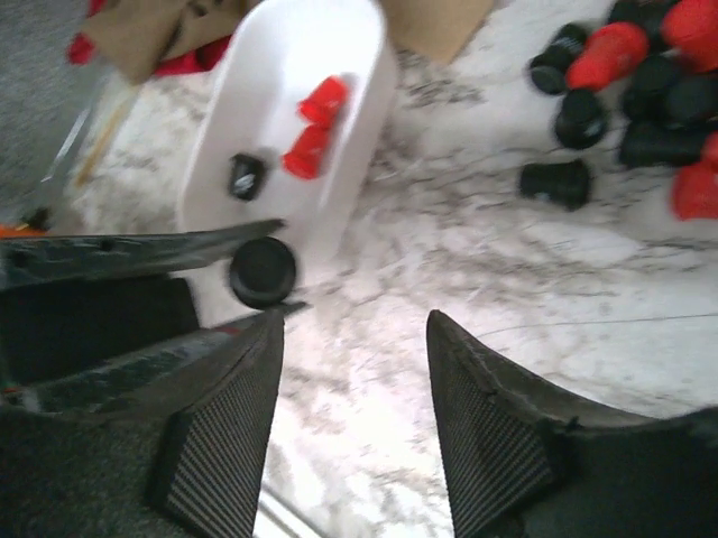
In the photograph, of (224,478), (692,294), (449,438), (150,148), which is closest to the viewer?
(224,478)

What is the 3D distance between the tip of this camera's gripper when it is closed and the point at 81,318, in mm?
135

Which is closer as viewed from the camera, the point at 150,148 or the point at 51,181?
the point at 150,148

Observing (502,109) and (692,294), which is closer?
(692,294)

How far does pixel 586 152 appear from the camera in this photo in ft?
1.03

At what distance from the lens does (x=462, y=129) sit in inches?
14.20

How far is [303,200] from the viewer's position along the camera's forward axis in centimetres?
42.3

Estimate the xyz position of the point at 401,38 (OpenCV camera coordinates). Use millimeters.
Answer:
(36, -211, 396)

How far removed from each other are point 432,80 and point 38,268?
1.063ft

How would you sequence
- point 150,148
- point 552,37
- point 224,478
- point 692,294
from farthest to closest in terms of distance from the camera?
1. point 150,148
2. point 552,37
3. point 692,294
4. point 224,478

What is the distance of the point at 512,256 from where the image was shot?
32.8 cm

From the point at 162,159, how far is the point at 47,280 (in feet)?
1.31

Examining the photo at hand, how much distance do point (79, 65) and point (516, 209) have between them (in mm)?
625

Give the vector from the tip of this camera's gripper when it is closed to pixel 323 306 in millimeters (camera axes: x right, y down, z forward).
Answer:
(-28, 14, 249)

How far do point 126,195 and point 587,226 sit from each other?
528 mm

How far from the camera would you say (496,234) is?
336mm

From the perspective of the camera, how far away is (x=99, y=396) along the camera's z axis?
183mm

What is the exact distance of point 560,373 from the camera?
302 mm

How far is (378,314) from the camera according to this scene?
372 mm

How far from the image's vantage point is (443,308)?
0.35 metres

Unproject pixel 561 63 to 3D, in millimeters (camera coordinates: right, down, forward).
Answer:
(137, -143, 299)

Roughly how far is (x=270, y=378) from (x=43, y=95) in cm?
69.7

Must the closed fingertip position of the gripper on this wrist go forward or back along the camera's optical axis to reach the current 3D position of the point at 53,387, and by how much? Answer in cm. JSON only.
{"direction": "forward", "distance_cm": 2.6}

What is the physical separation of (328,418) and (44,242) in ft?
0.86

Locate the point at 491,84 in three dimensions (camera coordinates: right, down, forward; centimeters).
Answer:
(10.6, -15.1, 35.4)

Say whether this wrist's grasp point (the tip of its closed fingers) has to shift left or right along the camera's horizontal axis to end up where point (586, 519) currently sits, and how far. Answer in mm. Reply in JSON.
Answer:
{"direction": "right", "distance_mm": 34}
